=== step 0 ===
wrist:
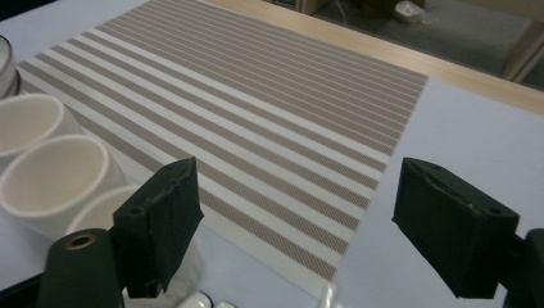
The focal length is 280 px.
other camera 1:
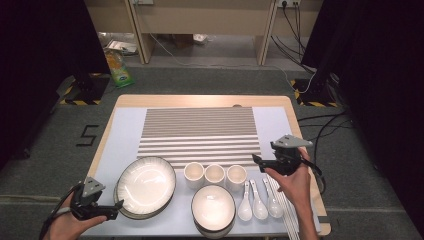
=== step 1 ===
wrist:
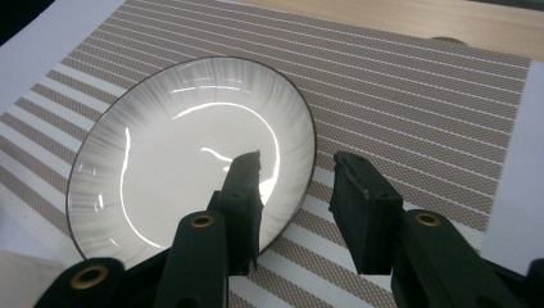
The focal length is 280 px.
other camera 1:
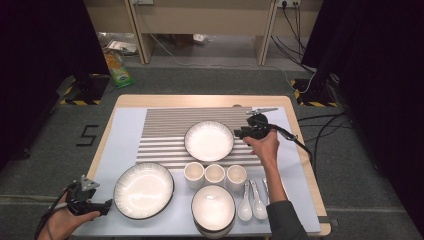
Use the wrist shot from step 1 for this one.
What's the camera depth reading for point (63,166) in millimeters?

254

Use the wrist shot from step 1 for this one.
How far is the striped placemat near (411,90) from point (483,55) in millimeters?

68

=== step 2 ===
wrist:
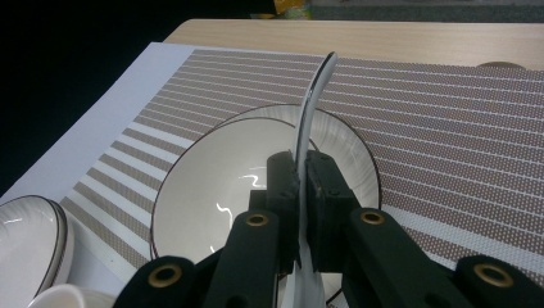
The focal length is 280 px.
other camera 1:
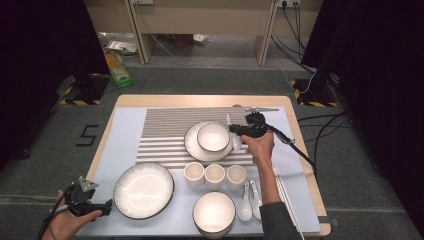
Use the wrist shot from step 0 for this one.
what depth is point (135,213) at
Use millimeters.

64

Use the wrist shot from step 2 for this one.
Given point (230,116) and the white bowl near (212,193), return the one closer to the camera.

white bowl near (212,193)

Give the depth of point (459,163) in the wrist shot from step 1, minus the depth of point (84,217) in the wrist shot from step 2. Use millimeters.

-124

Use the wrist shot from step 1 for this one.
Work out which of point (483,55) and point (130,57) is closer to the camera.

point (483,55)

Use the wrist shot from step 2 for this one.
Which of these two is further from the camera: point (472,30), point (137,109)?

point (137,109)

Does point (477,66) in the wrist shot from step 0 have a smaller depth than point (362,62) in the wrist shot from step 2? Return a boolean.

False

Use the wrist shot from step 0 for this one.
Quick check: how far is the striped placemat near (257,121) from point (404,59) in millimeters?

264

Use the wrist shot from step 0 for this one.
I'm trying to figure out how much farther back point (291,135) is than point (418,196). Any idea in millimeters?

202

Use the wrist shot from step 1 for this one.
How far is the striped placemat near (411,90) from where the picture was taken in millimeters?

223

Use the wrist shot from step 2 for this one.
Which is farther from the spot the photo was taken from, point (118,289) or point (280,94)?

point (280,94)

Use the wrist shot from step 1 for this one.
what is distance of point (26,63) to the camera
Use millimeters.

350

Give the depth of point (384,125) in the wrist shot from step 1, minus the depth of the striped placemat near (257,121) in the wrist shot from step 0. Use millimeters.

-84

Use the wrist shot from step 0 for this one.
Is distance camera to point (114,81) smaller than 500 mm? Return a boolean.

True

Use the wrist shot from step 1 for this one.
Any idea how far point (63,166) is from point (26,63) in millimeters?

198

